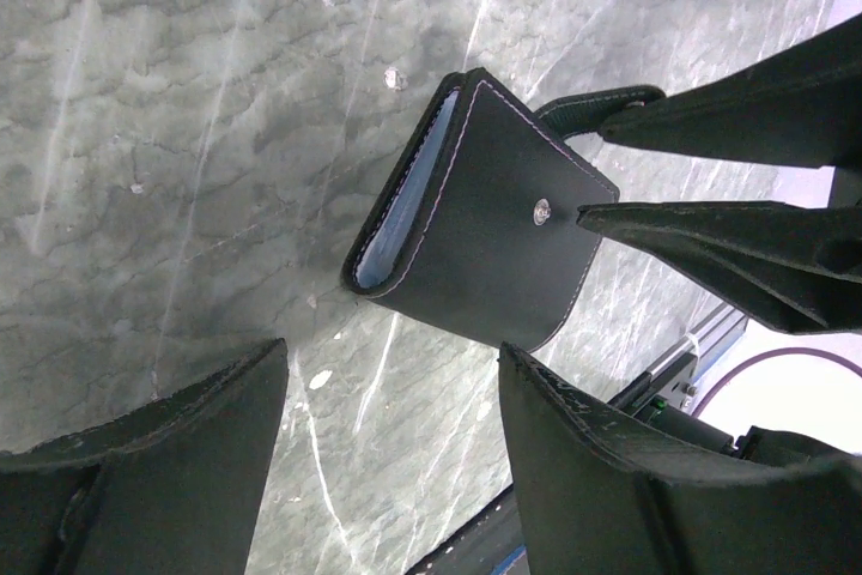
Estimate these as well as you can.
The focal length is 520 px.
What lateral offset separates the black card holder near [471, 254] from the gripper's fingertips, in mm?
right 24

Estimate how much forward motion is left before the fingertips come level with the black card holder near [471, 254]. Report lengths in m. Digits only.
0.029

